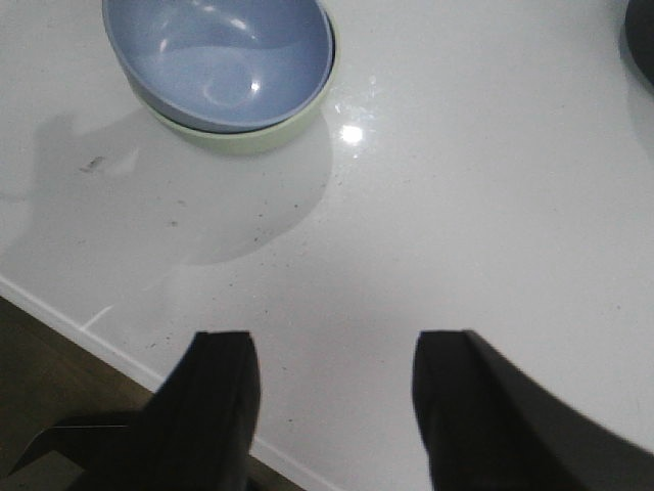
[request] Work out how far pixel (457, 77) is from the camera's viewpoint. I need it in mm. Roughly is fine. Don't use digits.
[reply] Three hundred eighty-four millimetres
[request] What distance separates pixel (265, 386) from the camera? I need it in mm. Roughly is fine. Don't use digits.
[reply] Three hundred millimetres
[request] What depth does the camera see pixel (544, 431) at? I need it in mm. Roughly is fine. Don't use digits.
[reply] Seventy-five millimetres
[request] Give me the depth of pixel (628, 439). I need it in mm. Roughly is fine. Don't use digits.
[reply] Two hundred seventy-six millimetres
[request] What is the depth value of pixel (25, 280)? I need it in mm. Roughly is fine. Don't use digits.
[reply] Three hundred twenty-two millimetres
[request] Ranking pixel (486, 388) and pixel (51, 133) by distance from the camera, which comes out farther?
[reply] Pixel (51, 133)
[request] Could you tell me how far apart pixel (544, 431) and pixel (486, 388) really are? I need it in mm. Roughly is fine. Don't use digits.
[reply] Seventeen millimetres
